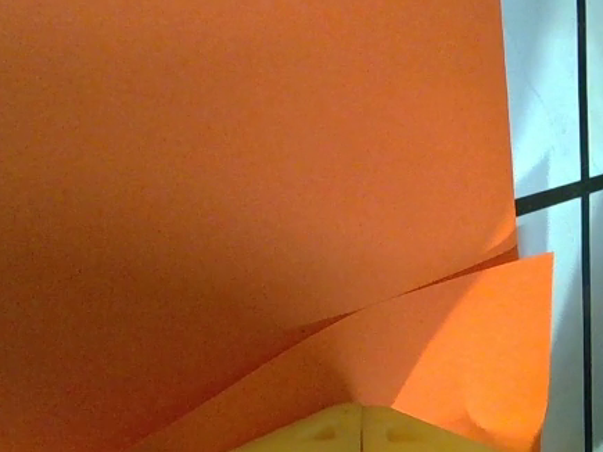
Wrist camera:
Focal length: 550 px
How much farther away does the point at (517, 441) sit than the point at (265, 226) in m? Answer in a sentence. The distance from the camera to the point at (517, 441) exceeds that to the point at (265, 226) by 0.039 m.
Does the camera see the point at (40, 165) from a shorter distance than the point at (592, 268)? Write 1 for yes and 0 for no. 1
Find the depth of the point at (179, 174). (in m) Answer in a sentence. The photo places the point at (179, 174) at a depth of 0.073 m.
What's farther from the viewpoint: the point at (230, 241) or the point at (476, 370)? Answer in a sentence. Measured from the camera, the farther of the point at (230, 241) and the point at (476, 370) is the point at (476, 370).
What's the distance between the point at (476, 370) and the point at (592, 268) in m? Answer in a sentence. The actual distance between the point at (476, 370) and the point at (592, 268) is close to 0.051 m.
